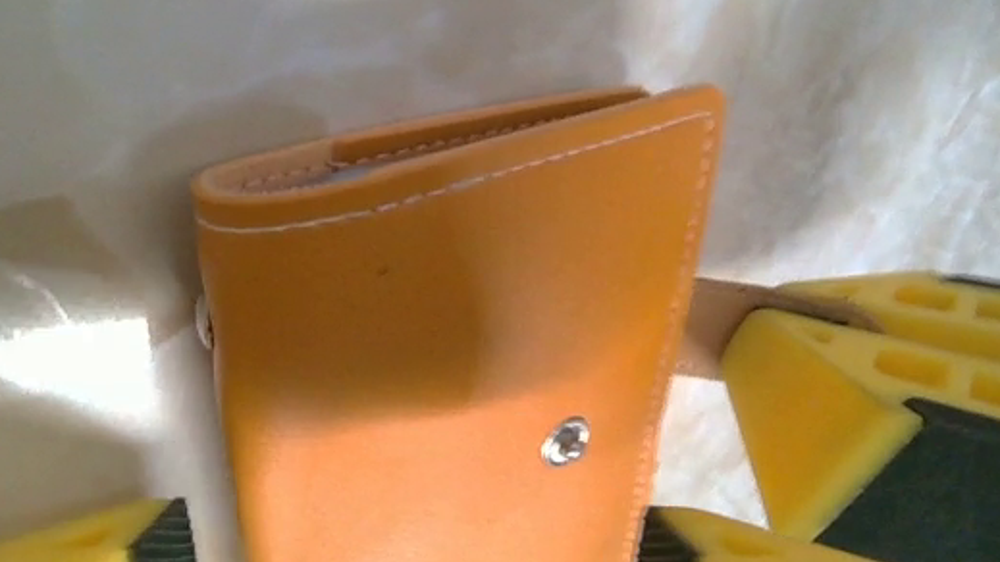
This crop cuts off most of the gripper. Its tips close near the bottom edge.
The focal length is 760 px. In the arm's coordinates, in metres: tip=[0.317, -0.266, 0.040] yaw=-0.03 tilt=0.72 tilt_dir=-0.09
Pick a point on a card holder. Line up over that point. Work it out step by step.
Card holder: at (461, 374)
Where the gripper would land: (378, 506)
Offset right in the image ~ 0.013 m
Offset up in the image ~ 0.016 m
Image right, in the arm's axes = (cos(yaw), sin(yaw)) = (cos(-0.03), sin(-0.03)) = (1.000, -0.030)
Image up, in the arm's axes = (-sin(yaw), cos(yaw)) = (0.030, 1.000)
Move = offset right * image right + offset up * image up = 0.013 * (1.000, -0.030) + 0.016 * (0.030, 1.000) = (0.013, 0.016) m
Target = tip + move = (0.317, -0.266) + (0.013, 0.016) = (0.330, -0.250) m
Length of the move = sqrt(0.013**2 + 0.016**2) = 0.021 m
Lined up before moving (within 0.02 m)? 0.021 >= 0.02, so no
